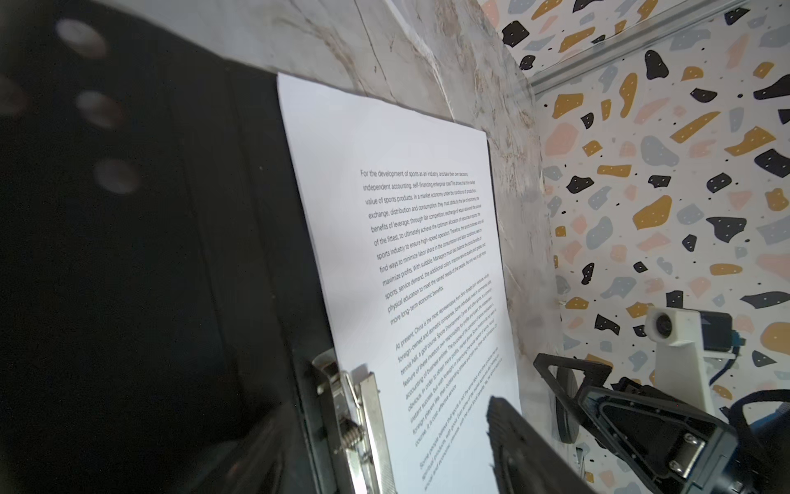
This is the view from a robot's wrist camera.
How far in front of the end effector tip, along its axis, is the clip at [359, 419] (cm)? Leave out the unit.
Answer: 1.9
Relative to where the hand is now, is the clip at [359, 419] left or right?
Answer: left
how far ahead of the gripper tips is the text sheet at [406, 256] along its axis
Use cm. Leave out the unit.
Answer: 8.3
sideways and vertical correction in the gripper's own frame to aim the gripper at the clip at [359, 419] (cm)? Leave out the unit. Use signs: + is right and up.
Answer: (-1.2, -2.6)
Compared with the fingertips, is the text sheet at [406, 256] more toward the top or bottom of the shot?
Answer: Top.
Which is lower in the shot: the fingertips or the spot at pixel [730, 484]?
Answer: The spot at pixel [730, 484].
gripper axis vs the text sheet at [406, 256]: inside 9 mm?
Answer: No.
